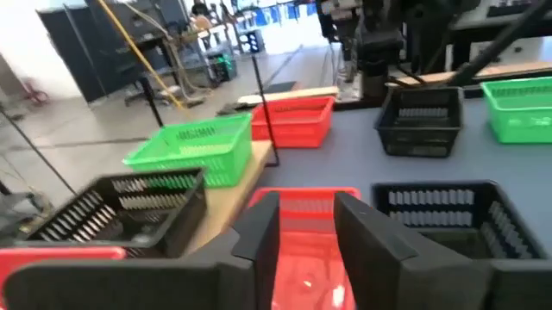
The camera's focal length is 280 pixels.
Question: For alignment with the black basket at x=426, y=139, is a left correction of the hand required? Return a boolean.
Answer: False

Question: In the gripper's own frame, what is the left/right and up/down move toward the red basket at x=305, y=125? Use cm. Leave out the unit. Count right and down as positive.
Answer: (3.5, 5.4)

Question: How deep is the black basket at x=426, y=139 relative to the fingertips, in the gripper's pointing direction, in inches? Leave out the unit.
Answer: 10.8

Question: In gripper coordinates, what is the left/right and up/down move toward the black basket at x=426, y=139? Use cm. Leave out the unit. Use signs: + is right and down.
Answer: (19.3, 5.1)

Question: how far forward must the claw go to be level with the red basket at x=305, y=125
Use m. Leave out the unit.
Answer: 0.368

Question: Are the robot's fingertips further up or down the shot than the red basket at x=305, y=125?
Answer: Down

